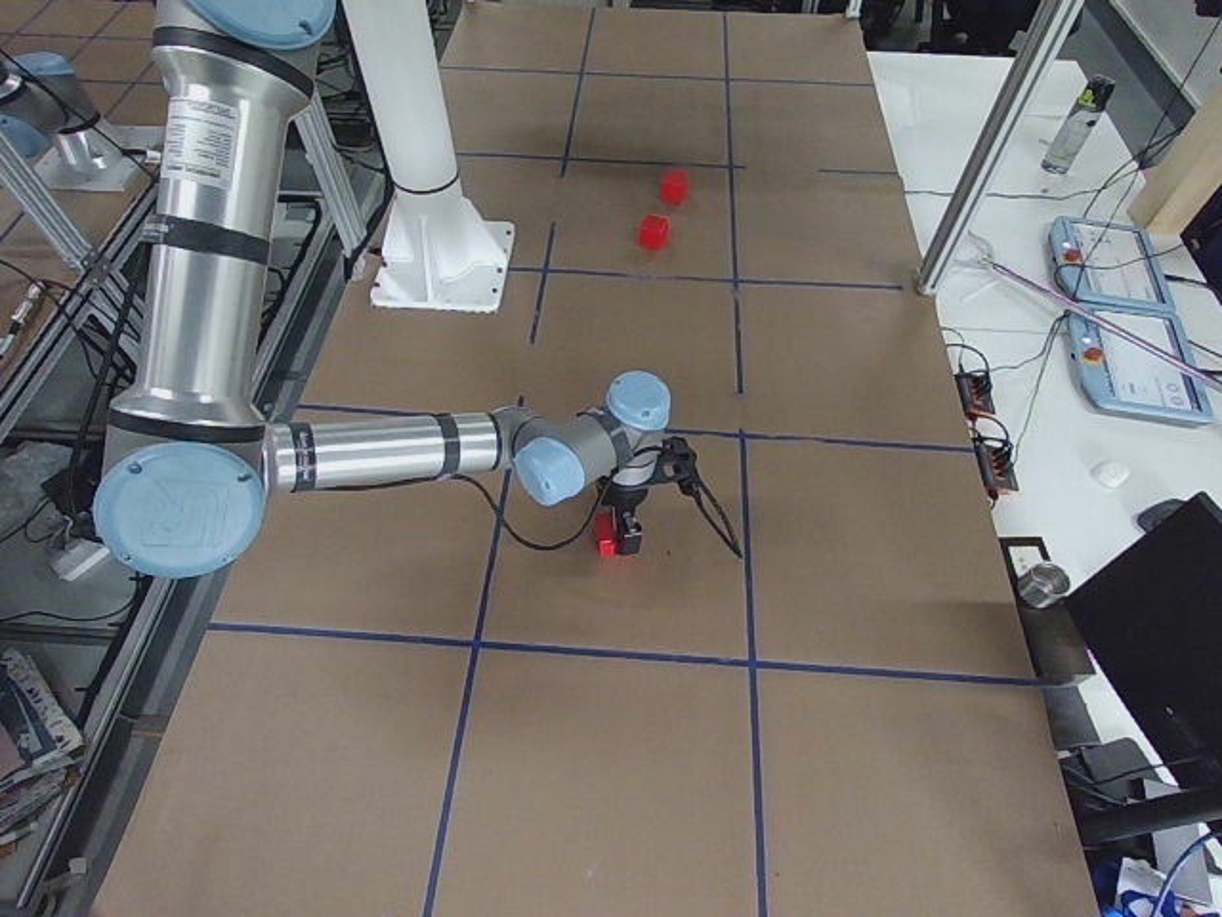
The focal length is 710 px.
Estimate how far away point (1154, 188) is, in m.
1.698
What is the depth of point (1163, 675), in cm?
85.8
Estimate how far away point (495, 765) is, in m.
0.931
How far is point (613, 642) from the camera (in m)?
1.024
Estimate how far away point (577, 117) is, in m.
1.809
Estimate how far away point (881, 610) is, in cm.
105.6
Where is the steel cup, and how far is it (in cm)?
(1043, 585), 108.5 cm
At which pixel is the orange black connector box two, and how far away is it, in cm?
(993, 453), 129.7 cm
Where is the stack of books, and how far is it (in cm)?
(41, 751), 152.1 cm
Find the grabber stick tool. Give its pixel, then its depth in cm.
(1190, 363), 141.9 cm
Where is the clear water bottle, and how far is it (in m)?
(1075, 130), 1.784 m
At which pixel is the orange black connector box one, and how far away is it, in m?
(974, 386), 1.387 m
